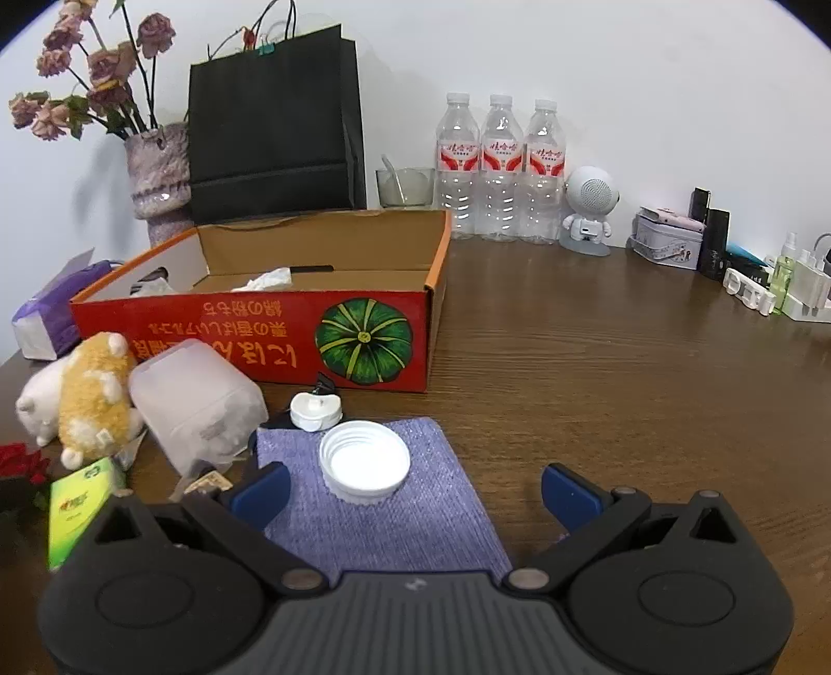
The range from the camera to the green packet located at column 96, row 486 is 15 cm.
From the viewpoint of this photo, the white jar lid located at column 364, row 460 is 17 cm away.
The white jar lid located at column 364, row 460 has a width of 4 cm.
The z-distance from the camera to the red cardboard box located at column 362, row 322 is 22 cm.
